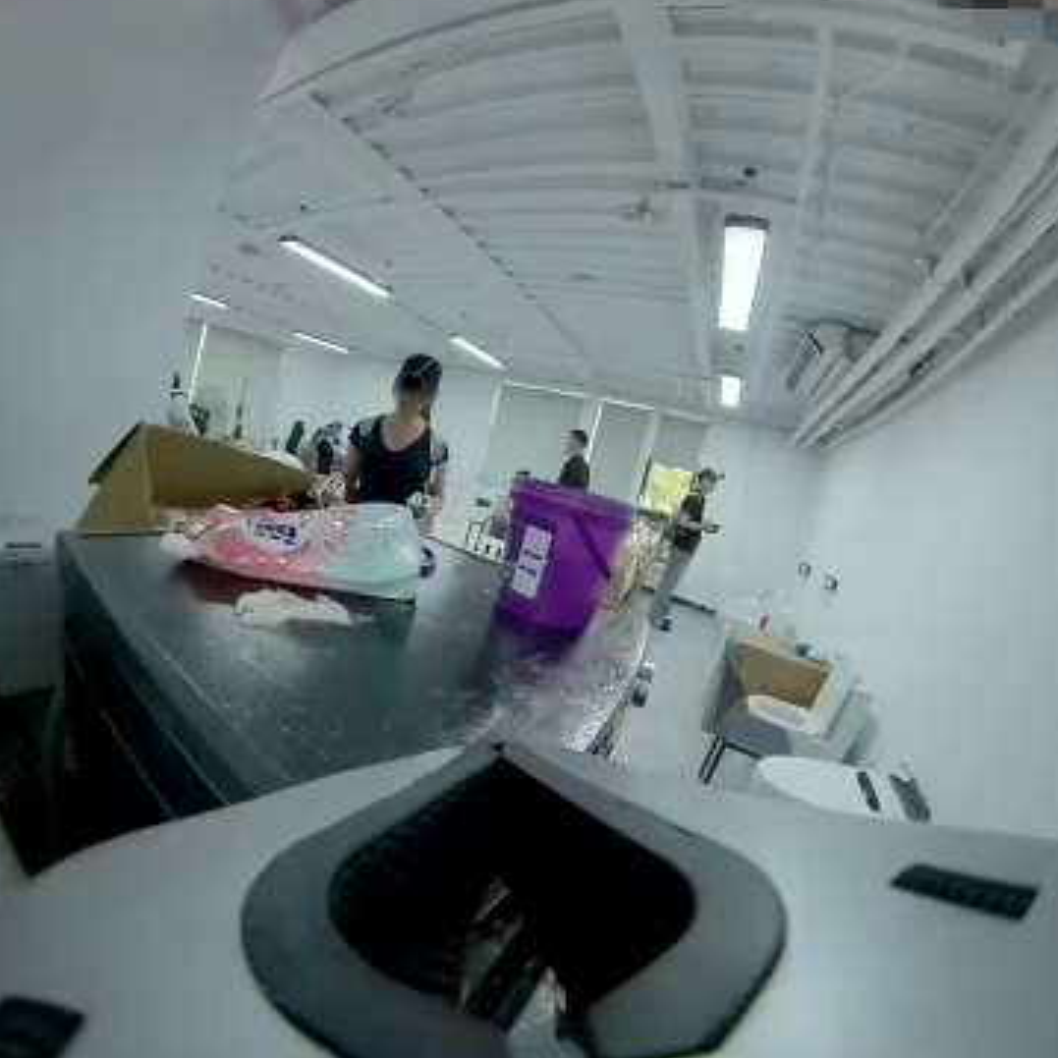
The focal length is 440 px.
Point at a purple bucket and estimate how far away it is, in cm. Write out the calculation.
Location: (555, 558)
Opposite edges: (508, 546), (613, 574)
Span in pixels = √((613 - 508)² + (574 - 546)²) = 109 px
Physical span ≈ 13.2 cm
Distance = focal length × physical span / span in pixels = 440 × 13.2 / 109 = 53.3 cm
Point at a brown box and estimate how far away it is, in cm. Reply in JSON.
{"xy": [172, 475], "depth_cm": 85.9}
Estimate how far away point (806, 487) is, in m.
4.03
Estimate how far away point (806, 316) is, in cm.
254.4
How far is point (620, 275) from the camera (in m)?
2.99
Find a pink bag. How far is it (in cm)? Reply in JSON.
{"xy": [287, 540], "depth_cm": 43.9}
